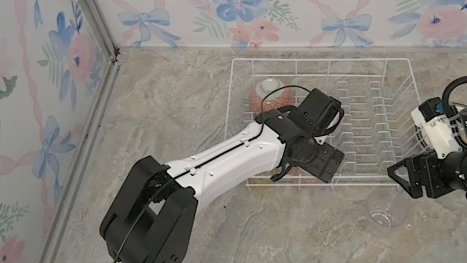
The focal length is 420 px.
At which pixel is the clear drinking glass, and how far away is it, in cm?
(389, 208), 89.4 cm
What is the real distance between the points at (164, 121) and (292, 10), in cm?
45.3
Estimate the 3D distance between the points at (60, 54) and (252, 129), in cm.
65.2
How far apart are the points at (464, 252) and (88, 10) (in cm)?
107.1
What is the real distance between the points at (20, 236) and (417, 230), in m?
0.811
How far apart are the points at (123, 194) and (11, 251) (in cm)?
51.0
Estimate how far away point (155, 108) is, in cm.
110.0
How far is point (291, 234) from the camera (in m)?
0.888
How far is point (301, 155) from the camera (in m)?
0.672
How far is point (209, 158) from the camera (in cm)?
54.0
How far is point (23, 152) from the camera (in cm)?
86.9
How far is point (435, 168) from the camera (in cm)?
64.4
